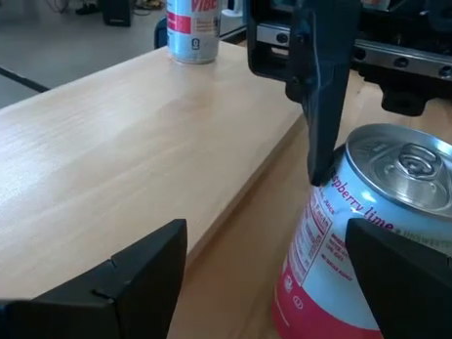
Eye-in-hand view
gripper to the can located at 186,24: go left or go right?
Left
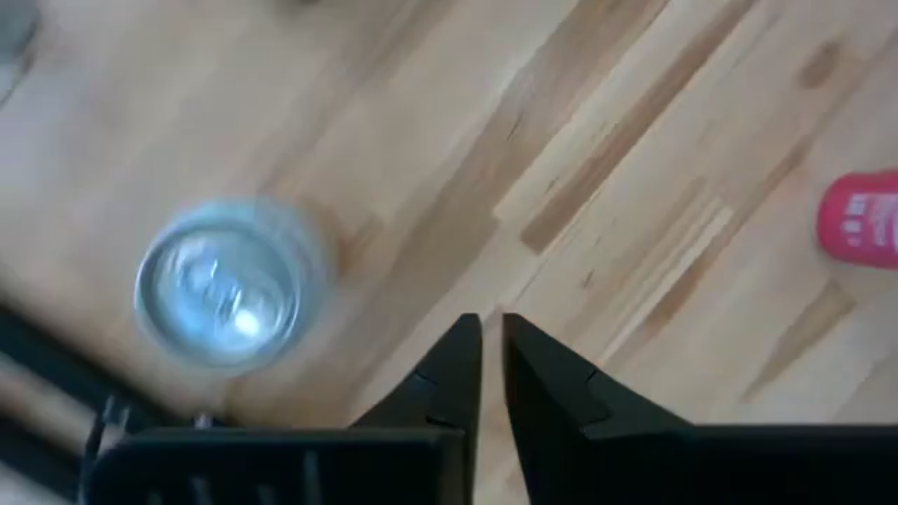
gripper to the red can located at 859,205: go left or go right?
Right
